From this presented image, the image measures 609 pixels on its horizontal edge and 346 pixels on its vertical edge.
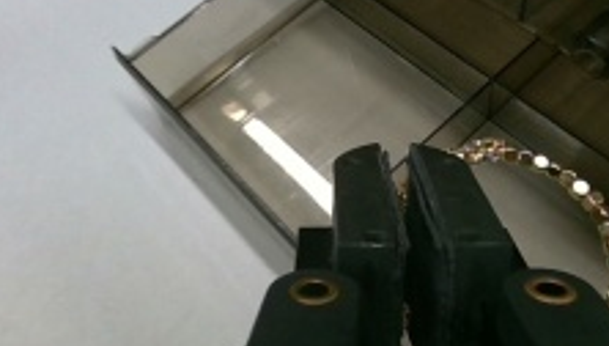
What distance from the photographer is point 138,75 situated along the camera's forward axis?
16.0 cm

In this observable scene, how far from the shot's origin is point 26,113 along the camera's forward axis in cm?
20.3

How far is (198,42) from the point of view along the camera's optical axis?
0.177m

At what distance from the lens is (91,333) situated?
0.159 m

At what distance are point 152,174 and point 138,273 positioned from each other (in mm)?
31

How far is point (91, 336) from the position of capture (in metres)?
0.159

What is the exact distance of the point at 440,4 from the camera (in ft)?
0.497

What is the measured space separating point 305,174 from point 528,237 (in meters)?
0.062

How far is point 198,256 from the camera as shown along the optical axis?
6.45 inches

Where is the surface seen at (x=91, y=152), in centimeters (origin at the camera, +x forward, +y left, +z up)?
(18.9, 6.6, 0.7)

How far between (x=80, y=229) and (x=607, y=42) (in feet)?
0.474

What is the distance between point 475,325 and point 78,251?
13.2 cm

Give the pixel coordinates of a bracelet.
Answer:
[571, 204]

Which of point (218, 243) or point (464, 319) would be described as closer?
point (464, 319)

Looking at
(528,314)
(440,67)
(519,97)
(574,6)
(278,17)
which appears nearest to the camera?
(528,314)

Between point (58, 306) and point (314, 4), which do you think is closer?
point (58, 306)

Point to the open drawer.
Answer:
(311,89)

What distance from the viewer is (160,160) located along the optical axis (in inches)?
7.19

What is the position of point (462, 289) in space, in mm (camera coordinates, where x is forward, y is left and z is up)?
(70, -19, -14)
